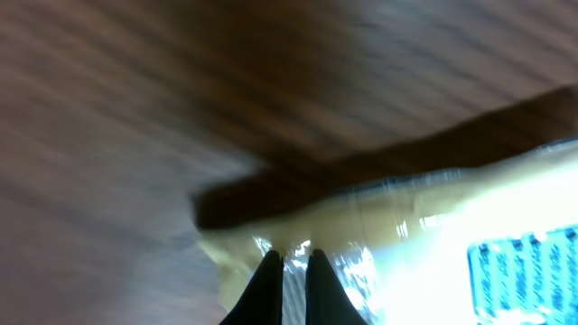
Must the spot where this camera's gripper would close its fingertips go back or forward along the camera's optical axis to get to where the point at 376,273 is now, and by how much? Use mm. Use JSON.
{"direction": "forward", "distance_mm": 20}

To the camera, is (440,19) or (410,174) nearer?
(440,19)

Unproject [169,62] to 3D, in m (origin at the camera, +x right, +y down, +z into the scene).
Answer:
(-0.034, -0.029, 0.083)

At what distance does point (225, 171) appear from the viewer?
100mm

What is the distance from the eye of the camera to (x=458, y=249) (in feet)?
0.358

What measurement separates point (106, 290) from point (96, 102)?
0.280 feet

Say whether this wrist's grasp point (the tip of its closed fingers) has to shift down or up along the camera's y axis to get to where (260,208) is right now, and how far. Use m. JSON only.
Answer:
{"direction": "up", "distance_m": 0.017}

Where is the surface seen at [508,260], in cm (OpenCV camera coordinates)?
(8.5, 3.8, 11.2)

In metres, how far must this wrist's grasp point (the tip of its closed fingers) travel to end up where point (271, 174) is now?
0.031

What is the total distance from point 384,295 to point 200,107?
102mm

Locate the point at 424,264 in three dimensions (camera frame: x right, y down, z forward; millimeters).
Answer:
(52, 39, 112)

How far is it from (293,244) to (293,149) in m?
0.038

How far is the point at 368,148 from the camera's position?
97 millimetres

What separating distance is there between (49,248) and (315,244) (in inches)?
4.13

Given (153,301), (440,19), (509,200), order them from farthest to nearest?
(153,301)
(509,200)
(440,19)

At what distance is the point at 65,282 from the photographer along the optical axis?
0.123 meters

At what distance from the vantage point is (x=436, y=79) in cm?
8.7

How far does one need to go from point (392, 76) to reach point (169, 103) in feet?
0.221

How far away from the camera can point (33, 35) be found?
0.261 feet

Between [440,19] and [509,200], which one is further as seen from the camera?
[509,200]

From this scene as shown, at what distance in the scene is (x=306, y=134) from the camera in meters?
0.094

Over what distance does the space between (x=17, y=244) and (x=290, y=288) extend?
10.8cm

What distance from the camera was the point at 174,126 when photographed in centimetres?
9.2

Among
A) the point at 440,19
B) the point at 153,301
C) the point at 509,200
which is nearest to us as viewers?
the point at 440,19

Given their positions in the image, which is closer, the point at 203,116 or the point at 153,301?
the point at 203,116

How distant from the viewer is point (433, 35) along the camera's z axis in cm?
8.1

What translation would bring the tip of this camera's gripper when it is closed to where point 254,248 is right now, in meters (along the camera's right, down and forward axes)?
(-0.013, -0.001, 0.017)
